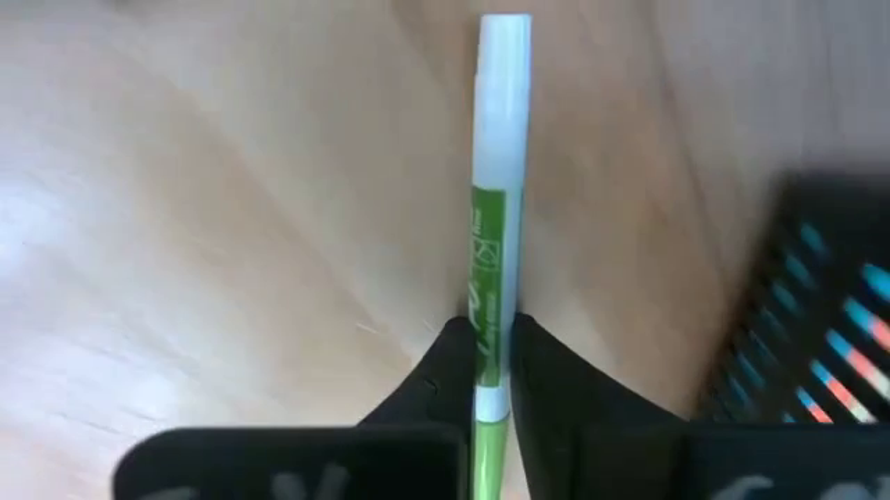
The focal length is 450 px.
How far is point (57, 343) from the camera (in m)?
0.103
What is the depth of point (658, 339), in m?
0.121
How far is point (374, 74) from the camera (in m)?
0.084
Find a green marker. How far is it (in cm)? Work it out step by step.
Location: (492, 264)
Endpoints: (470, 255), (519, 257)
Apparent span = √((519 - 470)² + (257 - 255)²) = 49 px
Physical span ≈ 1.0 cm
Depth = focal length · physical span / apparent span = 450 · 1.0 / 49 = 9.2 cm
